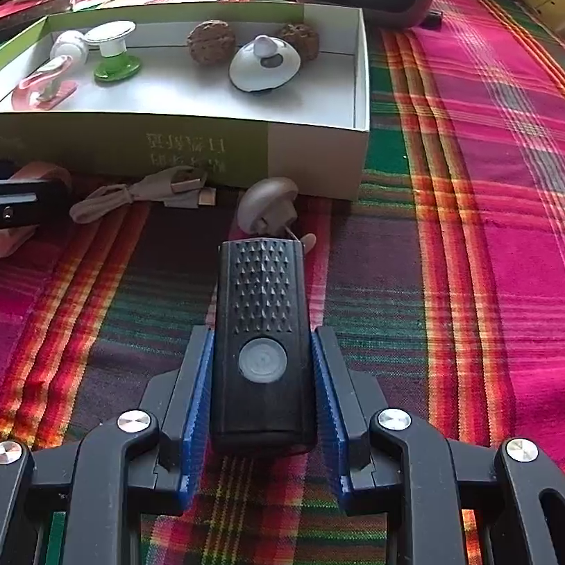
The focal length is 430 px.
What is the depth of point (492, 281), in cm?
14.7
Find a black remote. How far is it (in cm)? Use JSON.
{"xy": [262, 381], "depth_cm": 10.6}
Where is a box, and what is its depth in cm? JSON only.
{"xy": [321, 134], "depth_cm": 15.2}
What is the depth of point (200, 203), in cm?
17.5
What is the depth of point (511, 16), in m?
0.369
